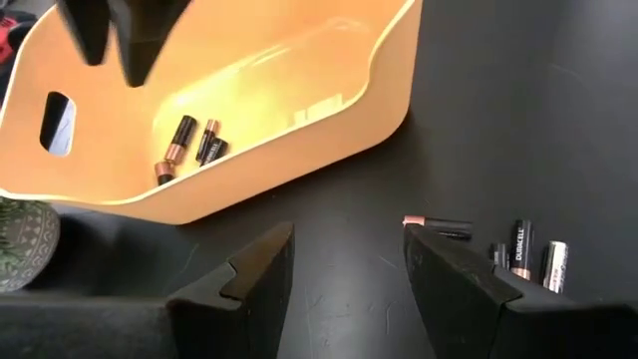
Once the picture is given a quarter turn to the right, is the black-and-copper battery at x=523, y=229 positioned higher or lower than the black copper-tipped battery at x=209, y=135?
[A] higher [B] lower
[B] lower

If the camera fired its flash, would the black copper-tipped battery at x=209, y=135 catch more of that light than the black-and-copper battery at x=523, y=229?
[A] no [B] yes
[A] no

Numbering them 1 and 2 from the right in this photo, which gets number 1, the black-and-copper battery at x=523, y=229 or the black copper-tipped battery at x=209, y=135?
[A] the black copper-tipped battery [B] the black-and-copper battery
[B] the black-and-copper battery

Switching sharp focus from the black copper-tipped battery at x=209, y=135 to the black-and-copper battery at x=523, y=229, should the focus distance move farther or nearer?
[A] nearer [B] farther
[A] nearer

